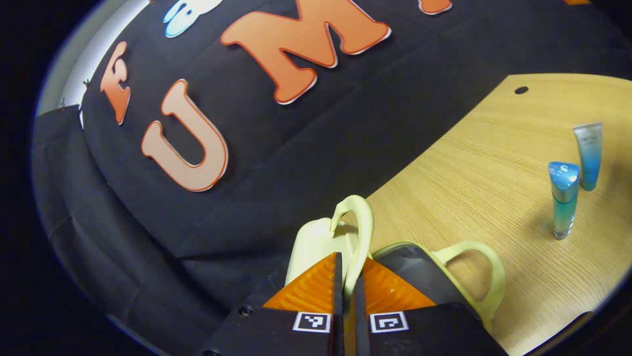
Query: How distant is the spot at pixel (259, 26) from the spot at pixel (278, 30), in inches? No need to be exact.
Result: 2in
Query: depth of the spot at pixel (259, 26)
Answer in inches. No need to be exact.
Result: 16in
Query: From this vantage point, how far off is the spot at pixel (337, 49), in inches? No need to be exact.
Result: 17in
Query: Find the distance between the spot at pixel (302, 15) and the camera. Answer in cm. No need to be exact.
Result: 38cm
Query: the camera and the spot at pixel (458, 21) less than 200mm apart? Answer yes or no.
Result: No
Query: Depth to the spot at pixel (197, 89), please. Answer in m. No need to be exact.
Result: 0.45m
